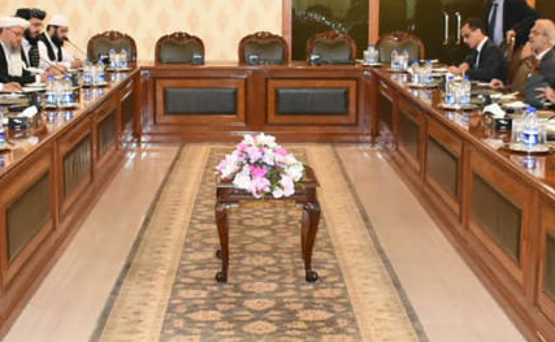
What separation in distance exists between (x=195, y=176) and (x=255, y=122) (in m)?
1.79

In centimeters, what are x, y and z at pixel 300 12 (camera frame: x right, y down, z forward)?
(27, -185, 1164)

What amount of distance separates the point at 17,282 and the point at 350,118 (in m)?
5.36

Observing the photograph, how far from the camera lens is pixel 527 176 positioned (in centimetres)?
432

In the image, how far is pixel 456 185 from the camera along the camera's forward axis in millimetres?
5908

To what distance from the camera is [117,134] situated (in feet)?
27.1

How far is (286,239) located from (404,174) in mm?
2013

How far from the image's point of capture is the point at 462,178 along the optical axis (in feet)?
18.9

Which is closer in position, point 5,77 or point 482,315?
point 482,315

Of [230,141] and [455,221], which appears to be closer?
[455,221]

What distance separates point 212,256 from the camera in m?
5.63

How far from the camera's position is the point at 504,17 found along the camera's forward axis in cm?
954

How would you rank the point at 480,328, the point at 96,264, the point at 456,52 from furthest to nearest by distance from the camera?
the point at 456,52, the point at 96,264, the point at 480,328

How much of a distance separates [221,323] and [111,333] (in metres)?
0.50

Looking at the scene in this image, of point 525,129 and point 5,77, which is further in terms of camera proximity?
point 5,77

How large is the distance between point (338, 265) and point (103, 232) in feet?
5.18

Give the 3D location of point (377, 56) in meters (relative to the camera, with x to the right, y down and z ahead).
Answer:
(0.99, -1.13, 9.92)

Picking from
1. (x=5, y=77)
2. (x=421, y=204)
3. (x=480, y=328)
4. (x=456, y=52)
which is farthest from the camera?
(x=456, y=52)

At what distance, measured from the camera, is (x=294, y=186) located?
518 cm

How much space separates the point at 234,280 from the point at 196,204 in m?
1.75

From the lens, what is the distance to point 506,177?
4.76 m

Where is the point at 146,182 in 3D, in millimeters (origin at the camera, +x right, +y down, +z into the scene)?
(-1005, 89, 7631)

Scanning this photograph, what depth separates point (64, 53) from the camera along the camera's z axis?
10615 mm
